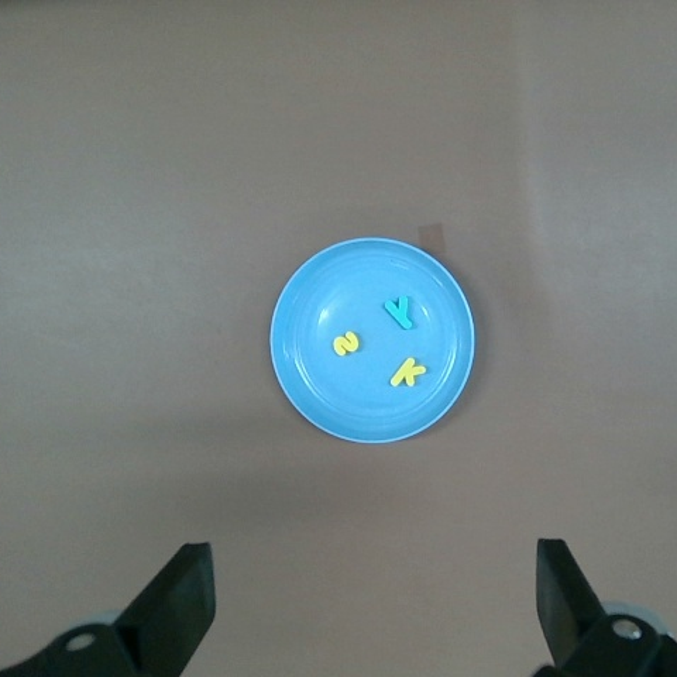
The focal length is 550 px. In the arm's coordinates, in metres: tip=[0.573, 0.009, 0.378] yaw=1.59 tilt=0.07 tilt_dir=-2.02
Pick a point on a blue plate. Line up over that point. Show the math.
Blue plate: pixel (371, 318)
Going straight down, the gripper lands at: (426, 385)
Offset right in the image ≈ -0.054 m
Offset up in the image ≈ 0.068 m
Image right, in the arm's axes = (cos(yaw), sin(yaw)) = (cos(1.59), sin(1.59)) = (-0.019, 1.000)
Image up, in the arm's axes = (-sin(yaw), cos(yaw)) = (-1.000, -0.019)
Move = offset right * image right + offset up * image up = -0.054 * (-0.019, 1.000) + 0.068 * (-1.000, -0.019) = (-0.067, -0.055) m
New position = tip + move = (0.573, 0.009) + (-0.067, -0.055) = (0.506, -0.046) m
Distance to move = sqrt((-0.067)^2 + (-0.055)^2) = 0.087 m
Lined up to begin with (within 0.02 m)? 0.087 >= 0.02, so no
